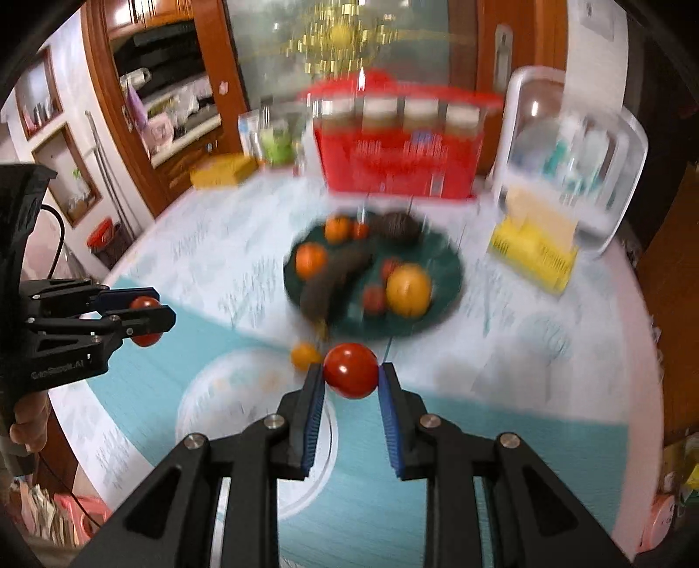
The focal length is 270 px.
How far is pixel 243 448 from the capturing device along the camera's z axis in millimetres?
65

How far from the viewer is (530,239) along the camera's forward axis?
0.998 ft

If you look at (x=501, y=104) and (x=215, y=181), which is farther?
(x=215, y=181)

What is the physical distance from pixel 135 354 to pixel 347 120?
1.669 ft

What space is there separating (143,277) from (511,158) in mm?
705

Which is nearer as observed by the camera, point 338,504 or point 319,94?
point 338,504

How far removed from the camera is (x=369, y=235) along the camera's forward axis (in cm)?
40.0

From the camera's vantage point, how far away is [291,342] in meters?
0.316

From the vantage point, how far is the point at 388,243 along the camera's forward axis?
37.4 centimetres

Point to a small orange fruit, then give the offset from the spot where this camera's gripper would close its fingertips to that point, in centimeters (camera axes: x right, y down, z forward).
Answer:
[305,355], offset (-4.9, 2.1, 14.5)

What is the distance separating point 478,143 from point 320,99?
0.268 meters

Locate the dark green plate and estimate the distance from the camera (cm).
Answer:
(441,258), 35.3 cm

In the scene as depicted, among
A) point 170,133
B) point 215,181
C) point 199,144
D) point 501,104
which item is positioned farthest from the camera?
point 199,144

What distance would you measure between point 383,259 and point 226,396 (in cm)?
27.4

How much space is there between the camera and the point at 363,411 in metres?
0.260

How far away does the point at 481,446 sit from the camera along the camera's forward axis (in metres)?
0.069

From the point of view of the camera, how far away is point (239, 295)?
1.210ft

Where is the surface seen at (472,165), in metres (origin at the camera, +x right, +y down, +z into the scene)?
(0.210, -0.233, 0.382)

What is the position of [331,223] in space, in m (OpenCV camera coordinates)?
(-0.028, -0.115, 0.387)
